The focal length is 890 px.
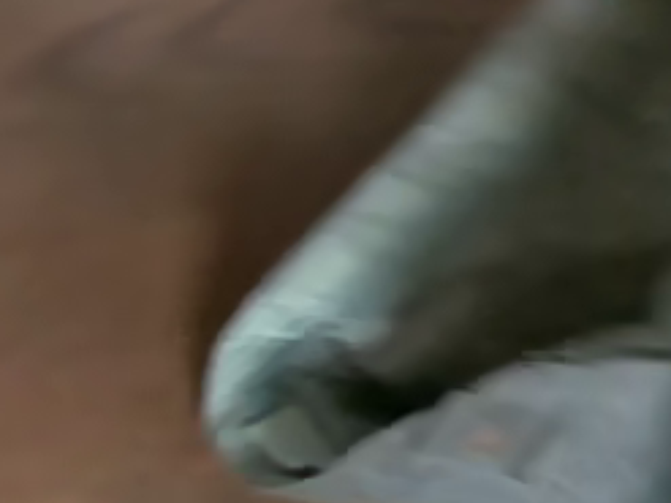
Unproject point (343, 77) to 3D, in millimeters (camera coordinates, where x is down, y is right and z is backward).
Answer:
(-107, 5, -536)

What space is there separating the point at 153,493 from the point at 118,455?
0.085ft

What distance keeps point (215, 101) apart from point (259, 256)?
103mm

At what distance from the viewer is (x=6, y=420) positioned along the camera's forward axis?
0.448m

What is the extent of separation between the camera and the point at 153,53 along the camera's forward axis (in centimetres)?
53.3

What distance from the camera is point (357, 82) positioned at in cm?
53.6

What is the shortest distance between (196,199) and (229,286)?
0.056 meters

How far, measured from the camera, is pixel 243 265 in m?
0.488

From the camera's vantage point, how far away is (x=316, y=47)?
543 millimetres

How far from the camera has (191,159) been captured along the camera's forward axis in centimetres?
50.9

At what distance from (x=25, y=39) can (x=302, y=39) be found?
0.171 m

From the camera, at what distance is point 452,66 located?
21.46 inches

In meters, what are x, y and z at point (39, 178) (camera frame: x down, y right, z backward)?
(-0.042, -0.169, -0.497)

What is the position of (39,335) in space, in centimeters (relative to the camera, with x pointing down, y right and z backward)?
(4.4, -15.6, -46.4)

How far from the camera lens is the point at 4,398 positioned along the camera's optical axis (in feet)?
1.480

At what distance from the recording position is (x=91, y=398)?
455mm
